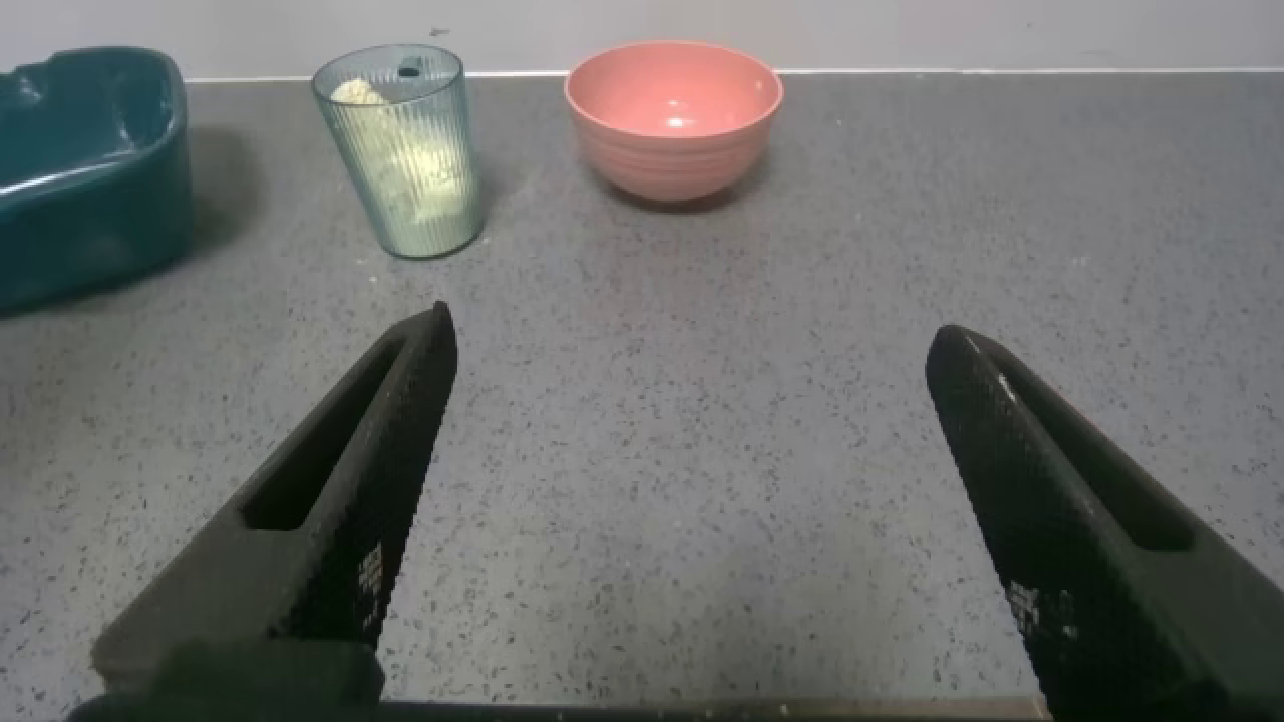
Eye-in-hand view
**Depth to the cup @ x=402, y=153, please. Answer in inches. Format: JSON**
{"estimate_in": 14.4}

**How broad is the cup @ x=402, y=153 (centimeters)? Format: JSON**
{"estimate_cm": 7.6}

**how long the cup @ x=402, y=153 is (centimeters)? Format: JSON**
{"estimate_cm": 13.5}

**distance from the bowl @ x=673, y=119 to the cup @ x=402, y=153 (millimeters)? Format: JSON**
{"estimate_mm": 225}

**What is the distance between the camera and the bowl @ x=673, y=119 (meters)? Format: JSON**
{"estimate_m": 0.507}

